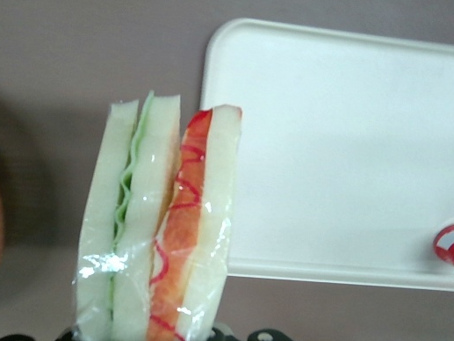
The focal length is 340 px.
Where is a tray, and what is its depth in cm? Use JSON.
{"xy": [356, 150], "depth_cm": 35.5}
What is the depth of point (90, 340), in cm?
11.5
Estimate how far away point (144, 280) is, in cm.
11.8
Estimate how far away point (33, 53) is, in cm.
31.3
